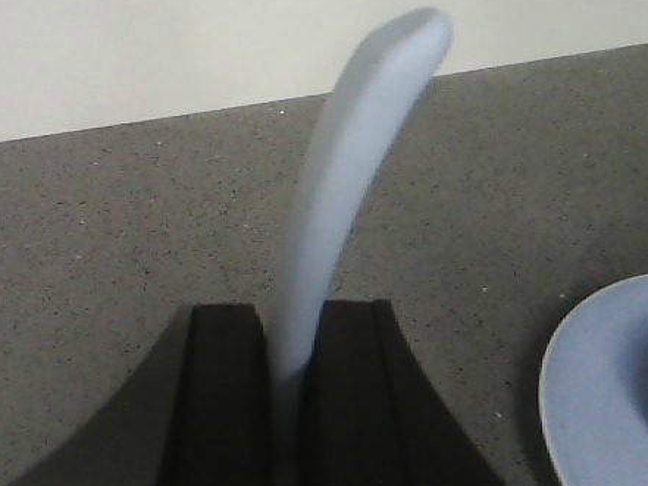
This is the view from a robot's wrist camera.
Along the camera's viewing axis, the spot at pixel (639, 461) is 0.385 m out.
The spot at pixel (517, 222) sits 0.524 m from the camera.
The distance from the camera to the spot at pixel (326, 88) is 0.643 m.
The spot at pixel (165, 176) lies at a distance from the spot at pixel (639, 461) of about 0.367 m.
